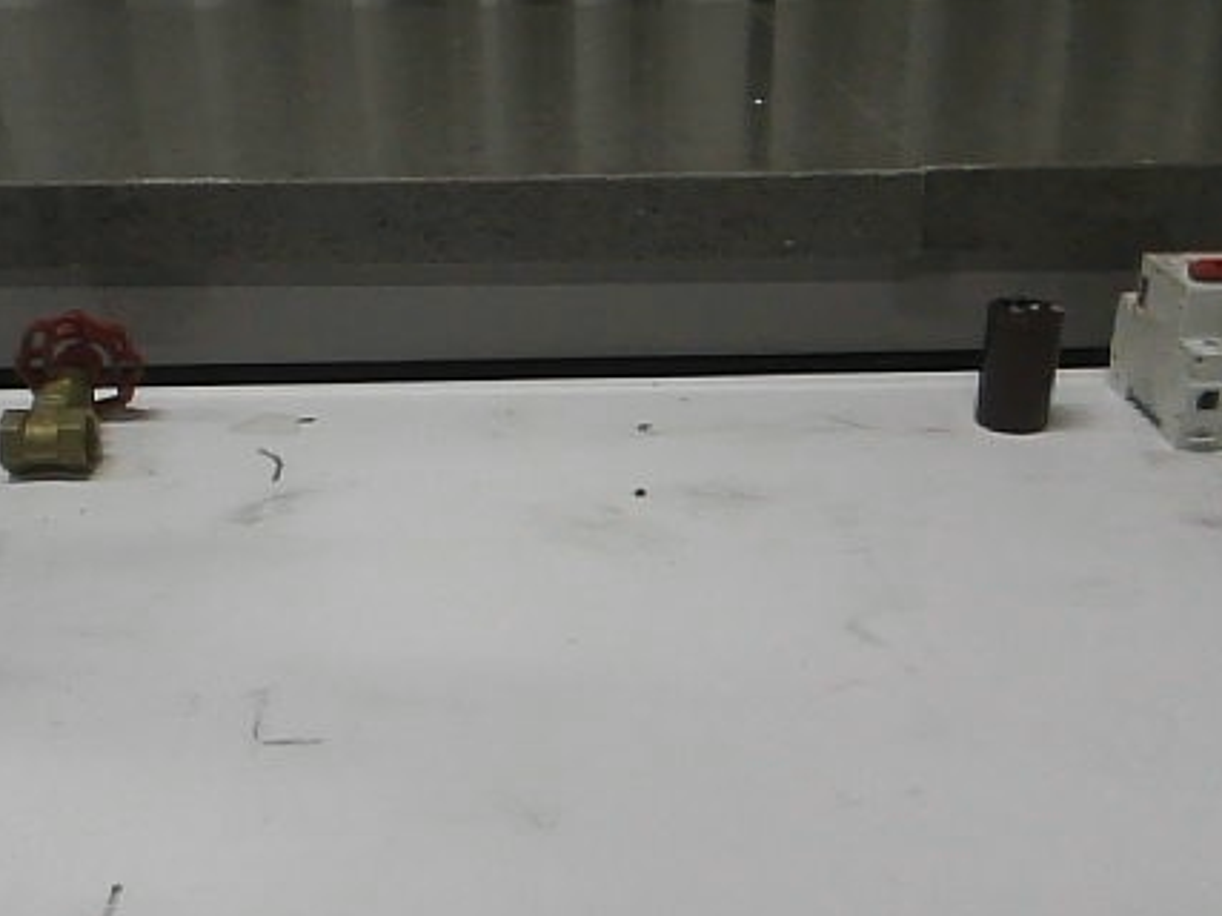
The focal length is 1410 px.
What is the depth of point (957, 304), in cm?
65.5
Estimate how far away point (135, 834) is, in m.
0.367
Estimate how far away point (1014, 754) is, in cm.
39.4
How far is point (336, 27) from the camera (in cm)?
128.4
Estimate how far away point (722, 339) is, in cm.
66.1
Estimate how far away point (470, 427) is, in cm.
61.7
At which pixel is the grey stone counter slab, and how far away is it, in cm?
(716, 138), 124.2 cm
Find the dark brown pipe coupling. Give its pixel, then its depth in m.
(1023, 336), 0.574 m
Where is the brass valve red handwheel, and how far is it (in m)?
(78, 367), 0.598 m
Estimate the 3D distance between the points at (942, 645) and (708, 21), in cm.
89.0
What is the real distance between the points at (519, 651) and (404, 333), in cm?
25.3
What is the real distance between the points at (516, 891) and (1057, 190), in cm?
42.7
